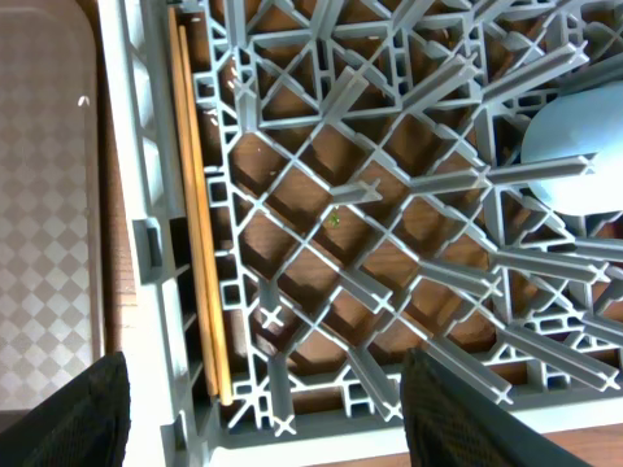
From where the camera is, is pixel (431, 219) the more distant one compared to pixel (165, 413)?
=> yes
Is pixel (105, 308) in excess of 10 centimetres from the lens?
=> yes
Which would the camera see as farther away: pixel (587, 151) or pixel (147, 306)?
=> Pixel (587, 151) is the farther one.
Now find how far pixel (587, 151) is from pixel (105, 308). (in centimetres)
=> Looks like 29.9 centimetres.
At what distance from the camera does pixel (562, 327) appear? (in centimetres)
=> It's 29.8 centimetres away.
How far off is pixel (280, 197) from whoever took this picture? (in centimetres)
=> The depth is 28.4 centimetres.
